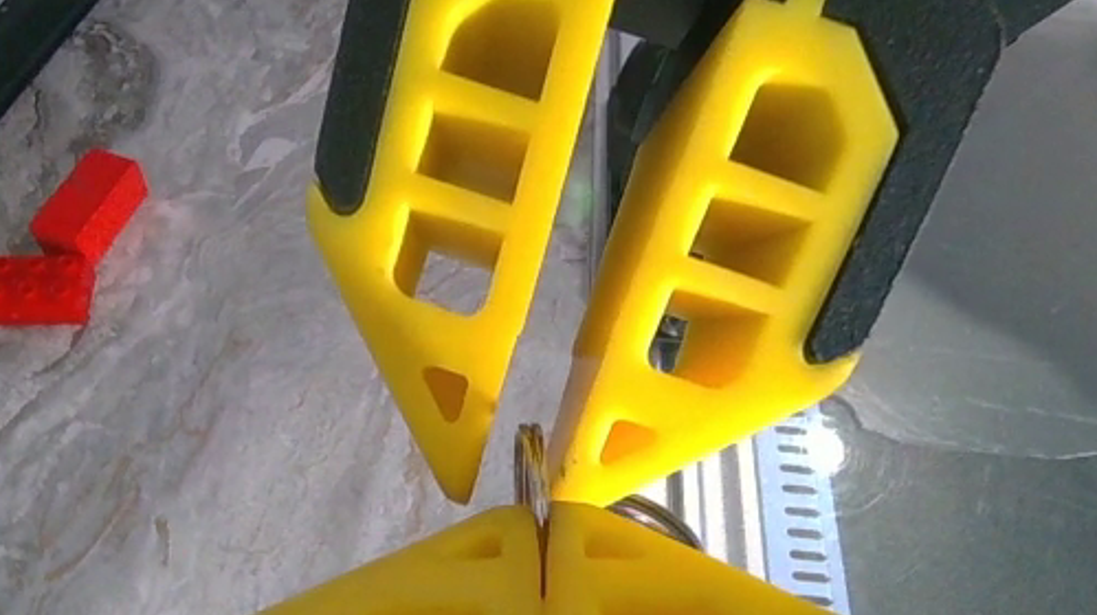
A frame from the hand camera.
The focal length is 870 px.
Query: The camera is staying still. Which way should the red plastic block located at [84, 216] move so it's centred from side to side in the photo?
Result: Right
Query: Is the red plastic block located at [84, 216] under 7cm across?
Result: Yes
